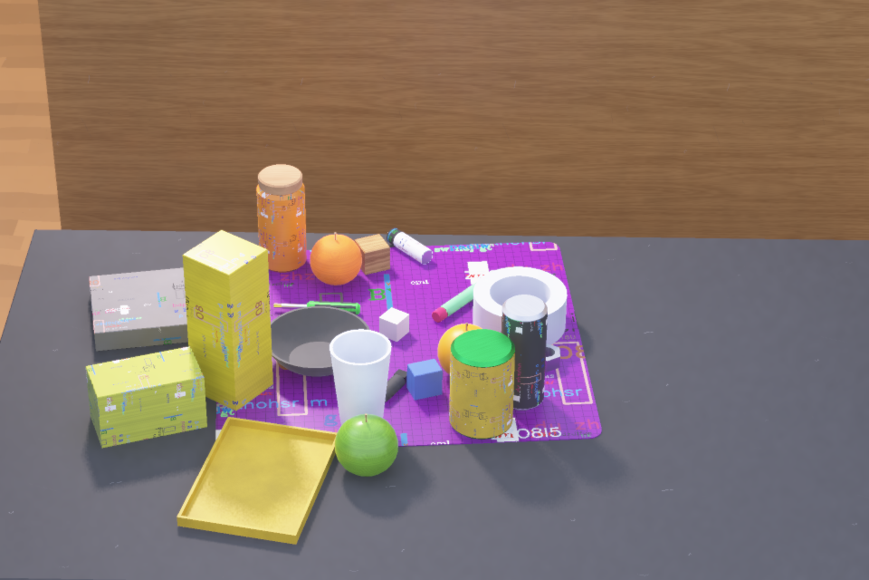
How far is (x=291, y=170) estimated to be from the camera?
9.055 feet

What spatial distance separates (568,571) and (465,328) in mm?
379

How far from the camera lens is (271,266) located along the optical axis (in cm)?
279.6

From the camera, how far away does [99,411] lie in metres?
2.468

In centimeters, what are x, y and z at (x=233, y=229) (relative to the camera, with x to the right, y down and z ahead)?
(-29.0, -8.7, 314.6)

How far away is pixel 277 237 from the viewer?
108.98 inches

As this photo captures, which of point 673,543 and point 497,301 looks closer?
point 673,543

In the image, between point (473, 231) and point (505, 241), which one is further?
point (473, 231)

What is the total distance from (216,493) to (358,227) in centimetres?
79.5

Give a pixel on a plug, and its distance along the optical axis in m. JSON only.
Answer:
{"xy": [396, 383], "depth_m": 2.581}

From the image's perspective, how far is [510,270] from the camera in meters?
2.725

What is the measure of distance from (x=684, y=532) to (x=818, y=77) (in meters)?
0.870

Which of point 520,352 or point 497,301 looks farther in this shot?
point 497,301

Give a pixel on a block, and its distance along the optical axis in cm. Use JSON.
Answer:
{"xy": [424, 379], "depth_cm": 256.5}

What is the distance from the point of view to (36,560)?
2.335m

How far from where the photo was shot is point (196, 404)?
2.509 m

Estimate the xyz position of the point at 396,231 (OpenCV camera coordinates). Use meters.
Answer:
(-0.050, -0.077, 2.850)

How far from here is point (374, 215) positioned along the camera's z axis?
3.130m

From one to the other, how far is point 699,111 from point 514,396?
668mm
